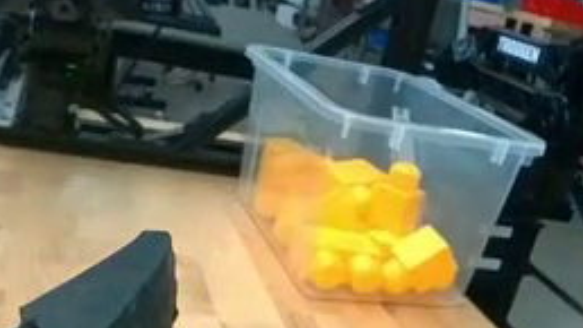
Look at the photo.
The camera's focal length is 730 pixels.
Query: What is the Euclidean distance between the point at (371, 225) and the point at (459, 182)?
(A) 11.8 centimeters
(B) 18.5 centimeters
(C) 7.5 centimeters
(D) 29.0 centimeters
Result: C
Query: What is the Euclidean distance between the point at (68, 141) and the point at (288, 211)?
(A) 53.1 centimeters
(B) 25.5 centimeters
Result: B
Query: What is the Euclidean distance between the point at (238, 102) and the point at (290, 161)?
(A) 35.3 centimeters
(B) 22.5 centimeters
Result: B
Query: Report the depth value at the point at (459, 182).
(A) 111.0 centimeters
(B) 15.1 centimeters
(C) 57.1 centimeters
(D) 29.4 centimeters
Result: C
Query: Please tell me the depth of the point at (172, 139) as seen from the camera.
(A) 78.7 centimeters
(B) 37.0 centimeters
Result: A
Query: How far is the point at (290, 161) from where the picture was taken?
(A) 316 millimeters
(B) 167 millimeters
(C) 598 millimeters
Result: C
